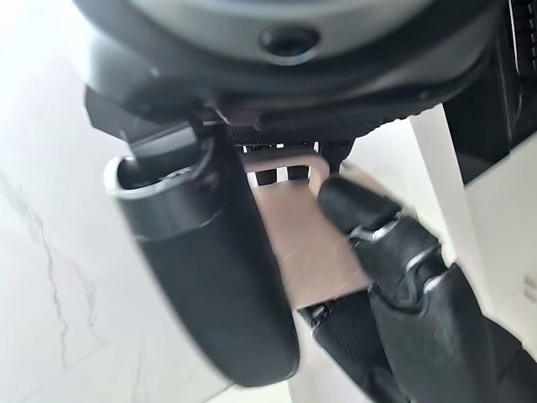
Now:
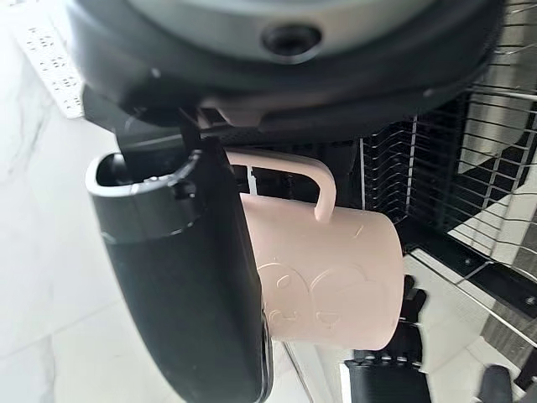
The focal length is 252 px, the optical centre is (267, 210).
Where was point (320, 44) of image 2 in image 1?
on the gripper
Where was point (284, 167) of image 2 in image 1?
moved
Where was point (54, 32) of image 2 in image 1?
out of view
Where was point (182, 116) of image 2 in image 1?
on the gripper
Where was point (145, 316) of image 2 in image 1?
on the gripper
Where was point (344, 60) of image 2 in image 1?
on the gripper
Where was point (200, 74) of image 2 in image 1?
on the gripper
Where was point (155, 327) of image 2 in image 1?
on the gripper
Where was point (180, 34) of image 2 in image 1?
on the gripper
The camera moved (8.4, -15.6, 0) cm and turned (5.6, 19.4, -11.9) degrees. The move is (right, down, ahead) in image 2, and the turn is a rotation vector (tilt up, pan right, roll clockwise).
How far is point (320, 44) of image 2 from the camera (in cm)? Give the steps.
Match in image 1: it moves with the camera, so can't triangulate
Depth ≈ 4.3 cm
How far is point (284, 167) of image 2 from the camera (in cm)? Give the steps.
Match in image 1: it moved, so can't triangulate
Depth ≈ 9.6 cm
